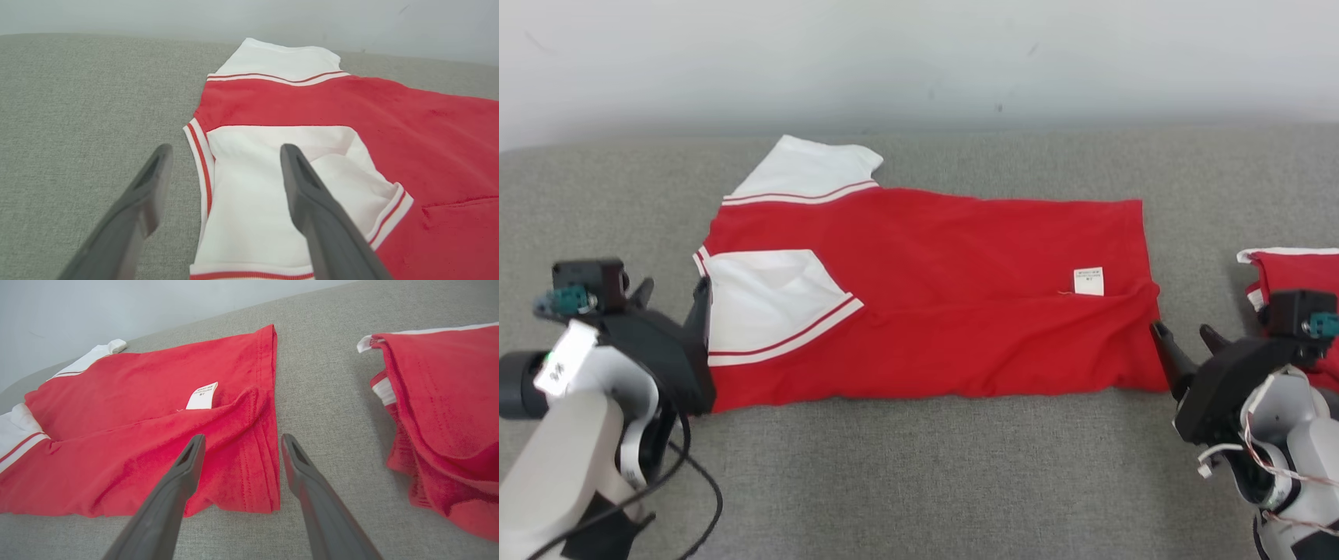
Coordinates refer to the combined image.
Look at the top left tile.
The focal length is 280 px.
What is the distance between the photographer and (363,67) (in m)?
0.331

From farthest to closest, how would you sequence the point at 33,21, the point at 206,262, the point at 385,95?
the point at 33,21 → the point at 385,95 → the point at 206,262

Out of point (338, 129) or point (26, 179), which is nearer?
point (26, 179)

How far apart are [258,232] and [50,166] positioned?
6.19 inches

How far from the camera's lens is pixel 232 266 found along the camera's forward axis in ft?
0.529

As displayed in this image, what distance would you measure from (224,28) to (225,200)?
14.22 inches

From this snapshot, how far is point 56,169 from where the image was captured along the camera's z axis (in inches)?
7.37

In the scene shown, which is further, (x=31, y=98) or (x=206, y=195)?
(x=31, y=98)

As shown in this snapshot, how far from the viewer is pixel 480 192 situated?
9.18 inches

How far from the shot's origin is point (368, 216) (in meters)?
0.191

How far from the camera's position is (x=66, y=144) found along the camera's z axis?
0.200 metres

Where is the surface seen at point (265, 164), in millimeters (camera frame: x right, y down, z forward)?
(11, 18, 204)

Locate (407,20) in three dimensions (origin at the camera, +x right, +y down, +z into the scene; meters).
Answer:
(0.274, -0.208, 0.485)

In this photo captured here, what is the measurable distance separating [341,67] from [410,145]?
0.119 m

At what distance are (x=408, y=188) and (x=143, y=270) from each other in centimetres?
19.9

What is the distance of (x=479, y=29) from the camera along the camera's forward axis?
1.679ft

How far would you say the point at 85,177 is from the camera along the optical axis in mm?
186

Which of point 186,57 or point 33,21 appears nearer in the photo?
point 186,57

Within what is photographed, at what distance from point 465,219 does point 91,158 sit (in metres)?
0.283

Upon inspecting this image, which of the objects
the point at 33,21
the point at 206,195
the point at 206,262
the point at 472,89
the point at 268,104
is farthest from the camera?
the point at 33,21

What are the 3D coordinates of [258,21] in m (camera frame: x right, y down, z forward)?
(0.014, -0.202, 0.458)

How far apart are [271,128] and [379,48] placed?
16.21 inches

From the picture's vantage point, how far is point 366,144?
0.244 meters
